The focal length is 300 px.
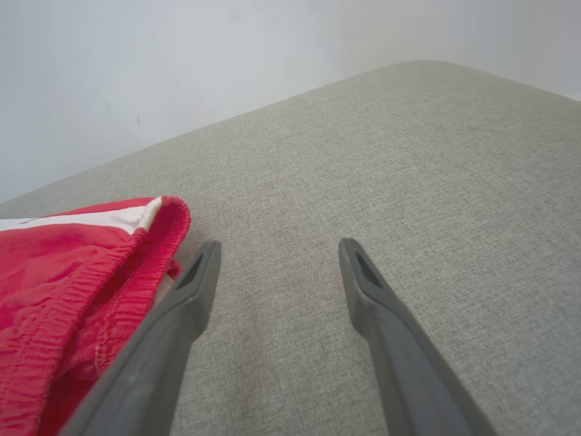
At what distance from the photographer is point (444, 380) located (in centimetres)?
5.8

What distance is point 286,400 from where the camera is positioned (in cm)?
11.3

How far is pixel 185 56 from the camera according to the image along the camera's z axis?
0.478 meters

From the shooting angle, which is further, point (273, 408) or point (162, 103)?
point (162, 103)

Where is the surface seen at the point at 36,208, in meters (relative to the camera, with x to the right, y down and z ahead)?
(-0.246, -0.009, 0.285)

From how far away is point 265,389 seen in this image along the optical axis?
0.387ft

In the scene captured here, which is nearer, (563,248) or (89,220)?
(563,248)

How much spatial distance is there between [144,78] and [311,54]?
272mm

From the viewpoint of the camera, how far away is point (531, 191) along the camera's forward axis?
16.5 cm

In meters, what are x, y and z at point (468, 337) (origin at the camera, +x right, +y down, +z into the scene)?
(0.072, 0.048, 0.116)

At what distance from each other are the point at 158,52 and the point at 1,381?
19.29 inches

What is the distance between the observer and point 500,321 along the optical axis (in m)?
0.117

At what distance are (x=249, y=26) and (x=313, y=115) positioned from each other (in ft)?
0.878

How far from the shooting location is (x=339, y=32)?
1.651 feet

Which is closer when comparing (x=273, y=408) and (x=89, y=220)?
(x=273, y=408)

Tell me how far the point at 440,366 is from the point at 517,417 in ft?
0.219

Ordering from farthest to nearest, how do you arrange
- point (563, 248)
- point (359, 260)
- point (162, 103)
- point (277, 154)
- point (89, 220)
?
1. point (162, 103)
2. point (277, 154)
3. point (89, 220)
4. point (563, 248)
5. point (359, 260)

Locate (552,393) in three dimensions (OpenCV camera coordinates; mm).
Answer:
(92, 61, 96)

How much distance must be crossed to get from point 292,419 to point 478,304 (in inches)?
3.59

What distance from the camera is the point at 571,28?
0.566 meters

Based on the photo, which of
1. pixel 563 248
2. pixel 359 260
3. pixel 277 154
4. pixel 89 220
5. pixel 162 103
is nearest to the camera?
pixel 359 260

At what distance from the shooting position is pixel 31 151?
0.497 meters

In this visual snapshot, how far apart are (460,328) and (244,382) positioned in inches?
3.68
